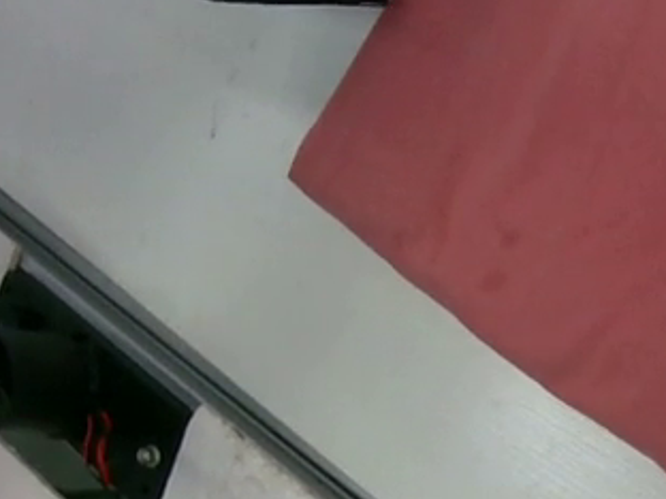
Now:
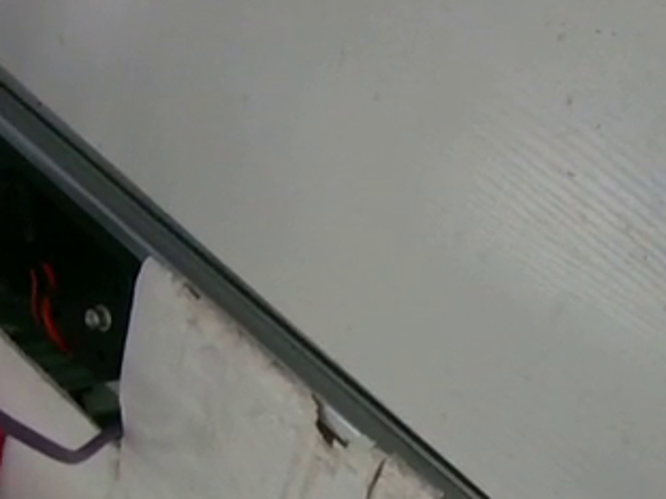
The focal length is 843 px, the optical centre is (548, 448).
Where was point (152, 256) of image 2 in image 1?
[204, 406]
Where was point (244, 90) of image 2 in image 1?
[302, 279]
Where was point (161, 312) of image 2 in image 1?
[207, 450]
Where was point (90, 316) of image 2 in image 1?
[141, 454]
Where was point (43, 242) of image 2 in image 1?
[103, 393]
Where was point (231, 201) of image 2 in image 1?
[281, 362]
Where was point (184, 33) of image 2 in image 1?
[255, 235]
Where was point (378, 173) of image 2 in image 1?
[412, 342]
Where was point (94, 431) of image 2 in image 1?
out of view
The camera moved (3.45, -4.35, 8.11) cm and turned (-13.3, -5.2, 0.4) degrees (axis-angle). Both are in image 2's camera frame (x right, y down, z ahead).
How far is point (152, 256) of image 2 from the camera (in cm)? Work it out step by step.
Same point in image 1: (204, 406)
Lens distortion: small
With the camera's turn undone = (204, 406) rotated by (13.3, 5.2, -0.4) degrees = (278, 211)
Shift in x = 278 - 152 = 126 px
Pixels from centre = 278 - 548 = -270 px
Depth = (focal length · move right - pixels from centre · move ahead) / shift = (843 · 3.45 - (-270) · 8.11) / 126 = (2908.35 - (-2189.7)) / 126 = 5098.05 / 126 = 40.5 cm
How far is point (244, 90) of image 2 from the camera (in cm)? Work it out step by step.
Same point in image 1: (302, 279)
Lens distortion: small
With the camera's turn undone = (302, 279) rotated by (13.3, 5.2, -0.4) degrees = (366, 70)
Shift in x = 366 - 244 = 122 px
Pixels from centre = 366 - 548 = -182 px
Depth = (focal length · move right - pixels from centre · move ahead) / shift = (843 · 3.45 - (-182) · 8.11) / 122 = (2908.35 - (-1476.02)) / 122 = 4384.37 / 122 = 35.9 cm
